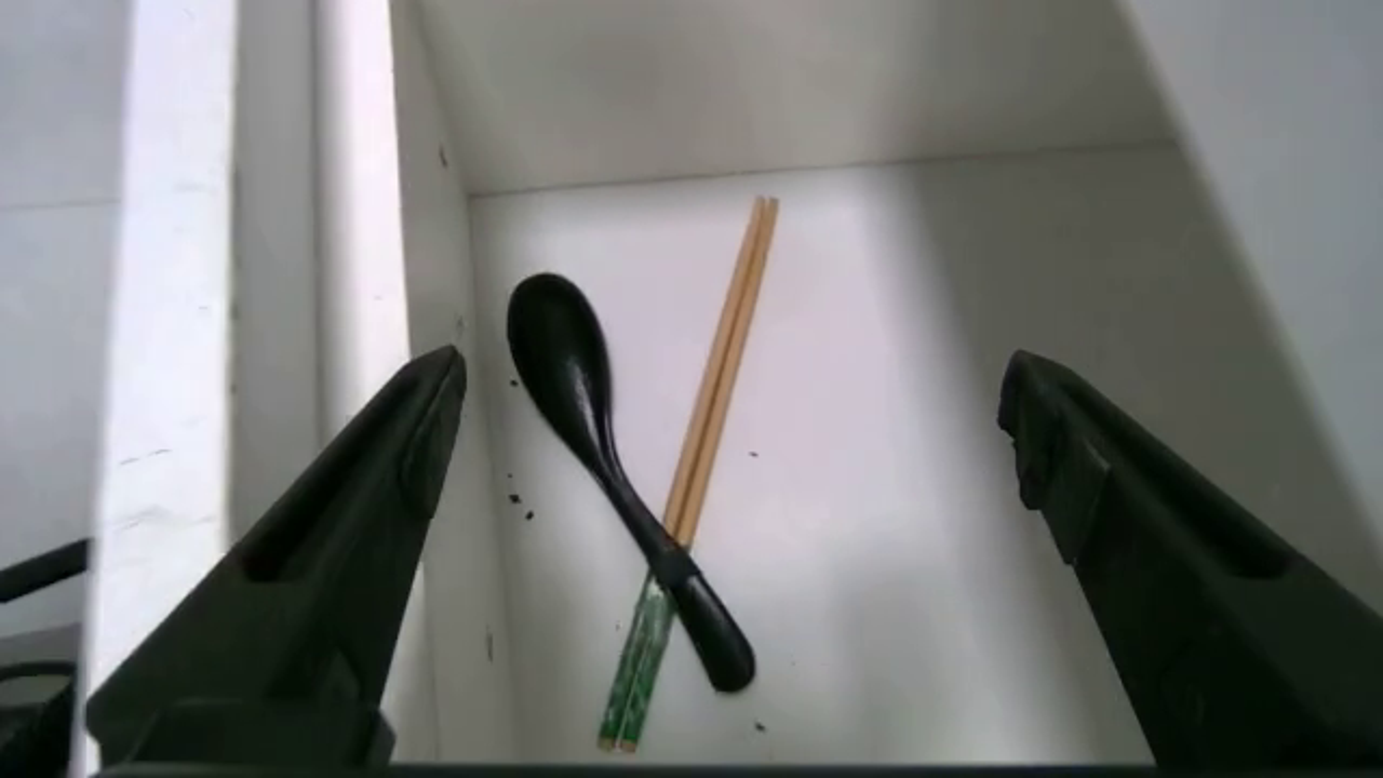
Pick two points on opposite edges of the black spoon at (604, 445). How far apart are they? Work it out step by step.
Real size ≈ 17.2 cm
Edges: (526, 279), (719, 690)
Size in pixels = √((719 − 526)² + (690 − 279)²) = 454 px
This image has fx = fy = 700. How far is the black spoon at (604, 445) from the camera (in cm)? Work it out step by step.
Distance from the camera = focal length × real size / size in pixels = 700 × 17.2 / 454 = 26.5 cm
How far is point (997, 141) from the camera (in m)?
0.327
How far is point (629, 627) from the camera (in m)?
0.262
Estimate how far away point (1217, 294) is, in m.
0.320
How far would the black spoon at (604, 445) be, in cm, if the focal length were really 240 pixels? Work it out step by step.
Distance from the camera = focal length × real size / size in pixels = 240 × 17.2 / 454 = 9.1 cm
